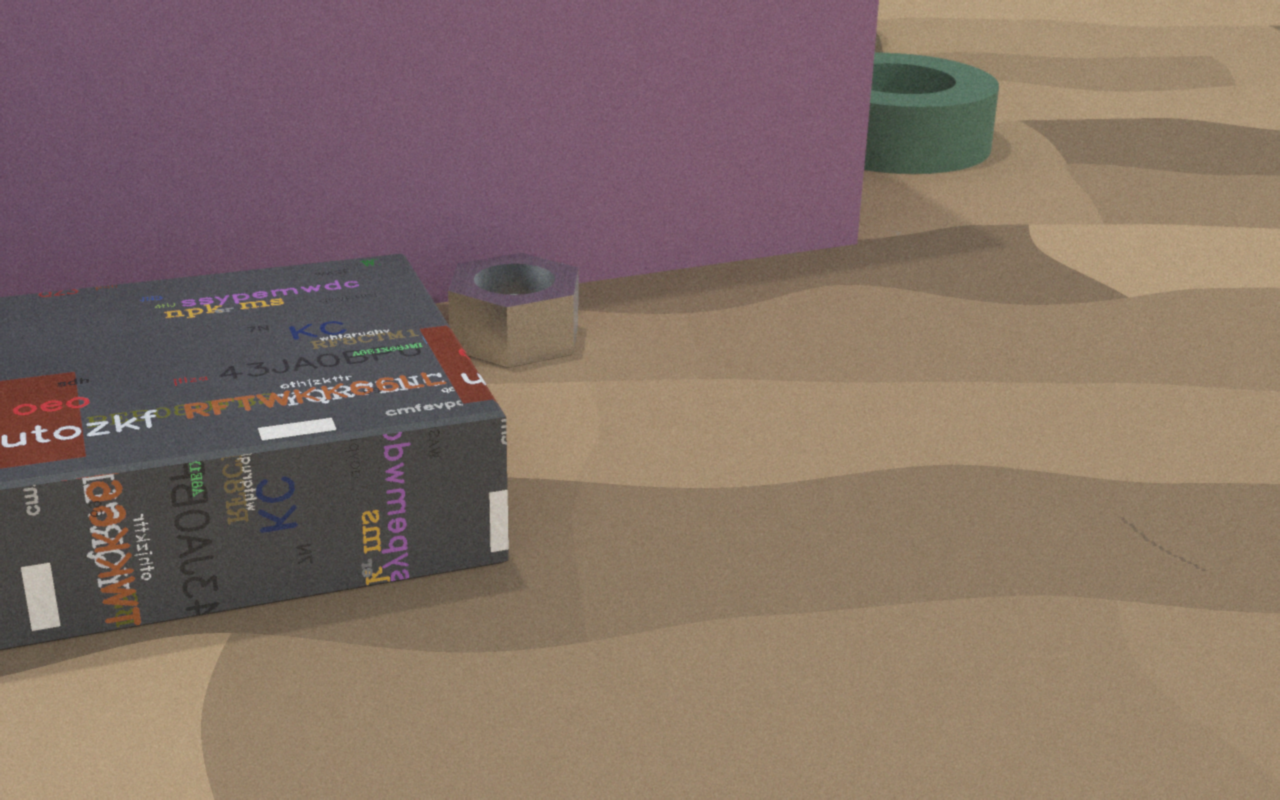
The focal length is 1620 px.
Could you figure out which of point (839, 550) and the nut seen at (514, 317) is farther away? the nut seen at (514, 317)
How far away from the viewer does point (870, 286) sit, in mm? 372 millimeters
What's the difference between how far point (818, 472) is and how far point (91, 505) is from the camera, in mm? 60 millimeters
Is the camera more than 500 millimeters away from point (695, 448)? nope
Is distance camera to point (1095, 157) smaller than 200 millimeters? nope
